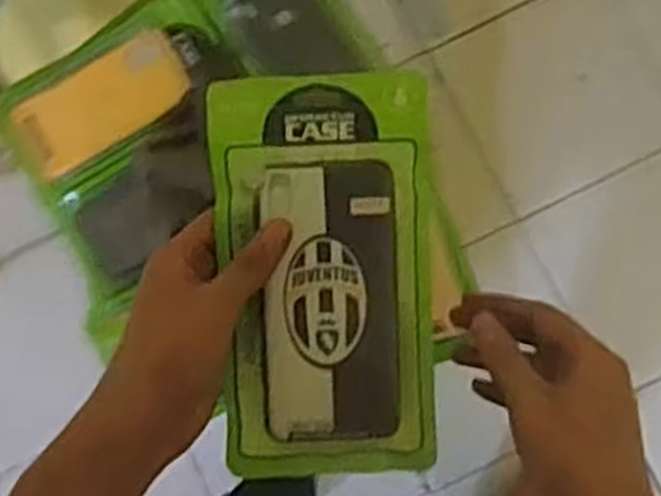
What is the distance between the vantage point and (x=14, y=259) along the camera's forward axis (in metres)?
1.452

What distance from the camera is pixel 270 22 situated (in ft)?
2.769

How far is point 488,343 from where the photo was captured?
48.5cm

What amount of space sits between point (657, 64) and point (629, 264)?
0.987ft

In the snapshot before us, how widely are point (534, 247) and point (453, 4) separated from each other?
1.324ft

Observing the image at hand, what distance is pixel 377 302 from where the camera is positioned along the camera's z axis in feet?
1.607

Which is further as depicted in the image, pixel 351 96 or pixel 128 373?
pixel 351 96

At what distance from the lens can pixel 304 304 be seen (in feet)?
1.589

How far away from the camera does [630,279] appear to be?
144.8 centimetres

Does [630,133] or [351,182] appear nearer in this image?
[351,182]

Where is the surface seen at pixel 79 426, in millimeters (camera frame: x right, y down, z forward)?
(-116, 82, 433)

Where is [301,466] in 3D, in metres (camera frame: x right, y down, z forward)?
(-0.016, 0.116, 0.507)

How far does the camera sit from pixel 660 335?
143.7 centimetres

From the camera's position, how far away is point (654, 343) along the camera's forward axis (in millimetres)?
1439

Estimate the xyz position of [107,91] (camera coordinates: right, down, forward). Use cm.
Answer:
(-20.3, -14.2, 83.6)

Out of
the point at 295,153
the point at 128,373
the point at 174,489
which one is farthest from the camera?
the point at 174,489

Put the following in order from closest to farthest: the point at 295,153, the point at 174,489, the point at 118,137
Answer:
the point at 295,153 < the point at 118,137 < the point at 174,489

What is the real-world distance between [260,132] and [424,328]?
0.133m

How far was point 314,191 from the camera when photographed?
1.558ft

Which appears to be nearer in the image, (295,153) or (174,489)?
(295,153)

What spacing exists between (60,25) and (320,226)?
734 millimetres

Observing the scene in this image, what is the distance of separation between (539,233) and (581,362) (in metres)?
0.996

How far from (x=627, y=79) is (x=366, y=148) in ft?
3.451
